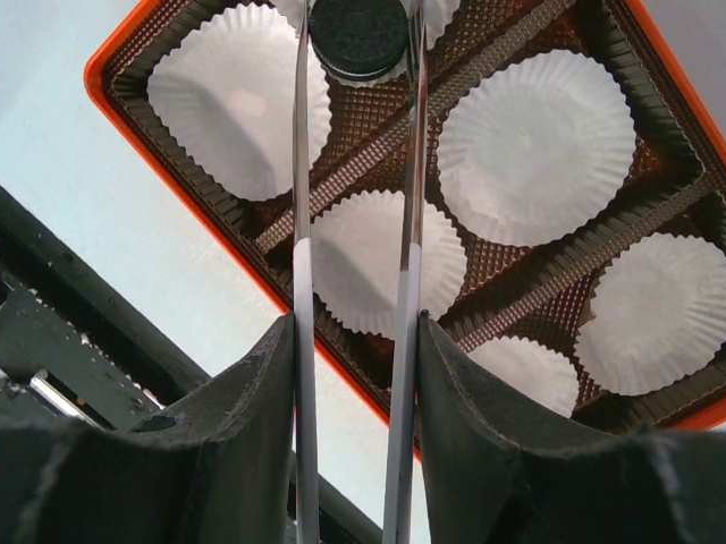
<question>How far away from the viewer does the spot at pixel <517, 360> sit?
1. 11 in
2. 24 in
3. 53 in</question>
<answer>1</answer>
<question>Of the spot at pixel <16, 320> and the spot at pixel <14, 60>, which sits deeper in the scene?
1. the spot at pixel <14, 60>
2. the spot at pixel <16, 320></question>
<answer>2</answer>
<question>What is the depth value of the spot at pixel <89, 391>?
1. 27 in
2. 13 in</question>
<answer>2</answer>
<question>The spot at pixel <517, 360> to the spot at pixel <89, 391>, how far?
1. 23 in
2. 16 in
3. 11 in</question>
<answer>3</answer>
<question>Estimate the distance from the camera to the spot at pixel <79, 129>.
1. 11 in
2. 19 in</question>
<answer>1</answer>
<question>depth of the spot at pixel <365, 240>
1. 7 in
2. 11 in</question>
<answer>2</answer>
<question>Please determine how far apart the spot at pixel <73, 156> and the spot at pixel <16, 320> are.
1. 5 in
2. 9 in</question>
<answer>1</answer>
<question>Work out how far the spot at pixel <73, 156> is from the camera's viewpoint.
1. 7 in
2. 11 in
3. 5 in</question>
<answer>2</answer>
